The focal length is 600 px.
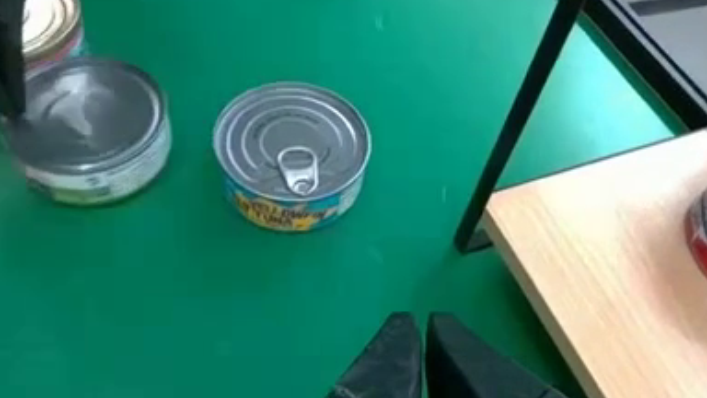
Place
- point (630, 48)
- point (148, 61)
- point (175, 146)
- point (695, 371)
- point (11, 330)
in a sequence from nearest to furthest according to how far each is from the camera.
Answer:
1. point (695, 371)
2. point (11, 330)
3. point (175, 146)
4. point (148, 61)
5. point (630, 48)

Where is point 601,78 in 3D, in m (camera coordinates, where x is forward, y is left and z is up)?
(0.450, -0.187, 0.091)

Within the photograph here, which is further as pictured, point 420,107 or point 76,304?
point 420,107

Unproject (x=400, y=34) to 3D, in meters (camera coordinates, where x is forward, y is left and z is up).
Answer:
(0.451, -0.035, 0.121)

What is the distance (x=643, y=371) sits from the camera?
0.851 feet

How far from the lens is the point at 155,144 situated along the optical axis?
0.335m

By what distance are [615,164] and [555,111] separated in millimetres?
100

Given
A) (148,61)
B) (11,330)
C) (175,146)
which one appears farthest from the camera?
(148,61)

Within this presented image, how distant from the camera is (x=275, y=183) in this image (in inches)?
12.55

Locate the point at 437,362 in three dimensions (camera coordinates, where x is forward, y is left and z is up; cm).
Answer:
(8.8, -1.3, -2.4)

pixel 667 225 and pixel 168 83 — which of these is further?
pixel 168 83

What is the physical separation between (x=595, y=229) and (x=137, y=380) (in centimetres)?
23.8

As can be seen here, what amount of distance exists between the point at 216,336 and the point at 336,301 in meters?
0.063

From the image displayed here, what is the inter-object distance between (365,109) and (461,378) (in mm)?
333

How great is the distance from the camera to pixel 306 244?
334 mm

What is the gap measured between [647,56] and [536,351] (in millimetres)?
265

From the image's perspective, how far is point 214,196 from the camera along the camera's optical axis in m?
0.346

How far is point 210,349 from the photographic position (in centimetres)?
29.2

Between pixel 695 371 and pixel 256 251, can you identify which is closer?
pixel 695 371

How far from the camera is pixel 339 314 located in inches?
12.24

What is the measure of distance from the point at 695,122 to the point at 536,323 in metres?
0.216

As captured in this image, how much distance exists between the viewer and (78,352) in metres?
0.284

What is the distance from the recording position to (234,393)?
0.281 metres
